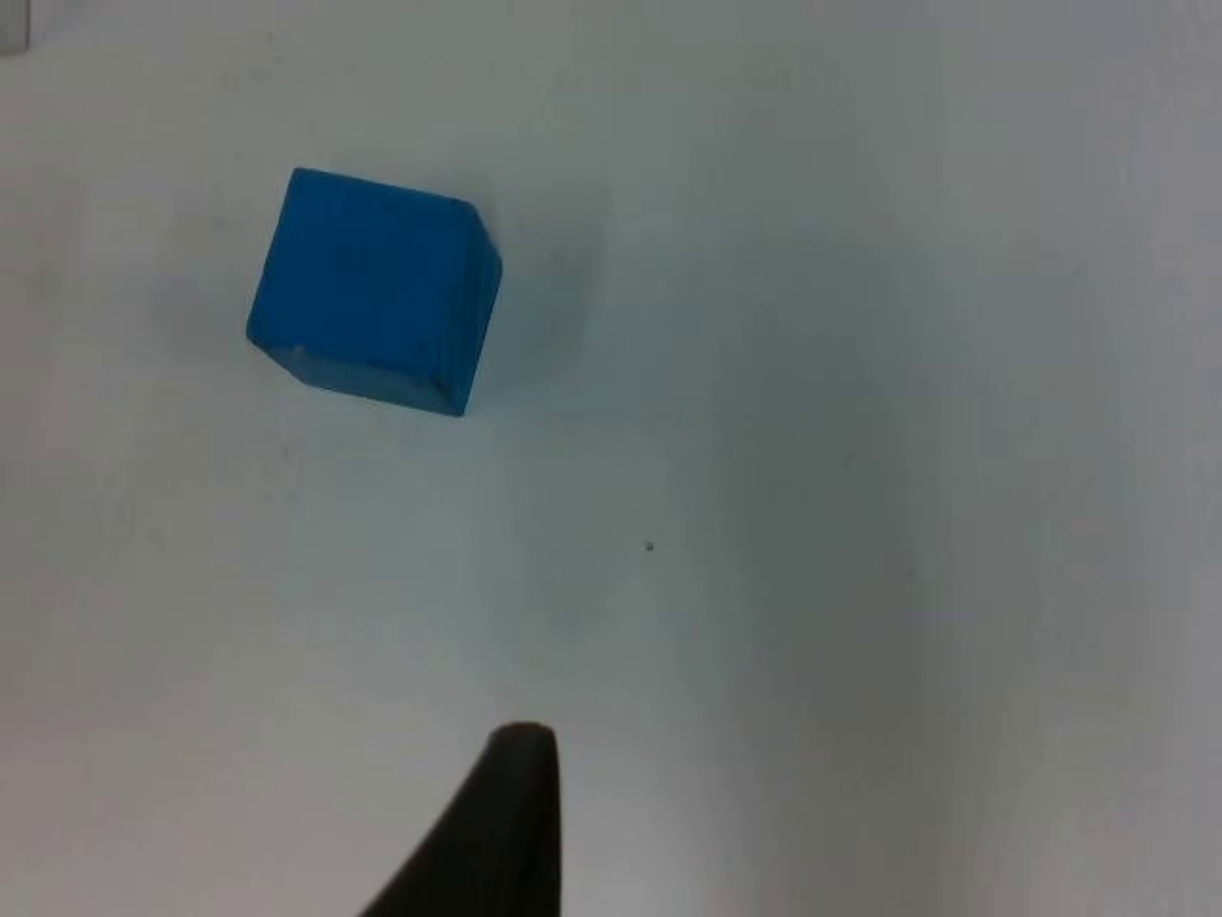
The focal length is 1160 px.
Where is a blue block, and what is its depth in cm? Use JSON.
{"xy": [379, 285], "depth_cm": 30.5}
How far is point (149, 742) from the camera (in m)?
0.339
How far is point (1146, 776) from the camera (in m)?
0.318
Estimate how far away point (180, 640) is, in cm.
34.4
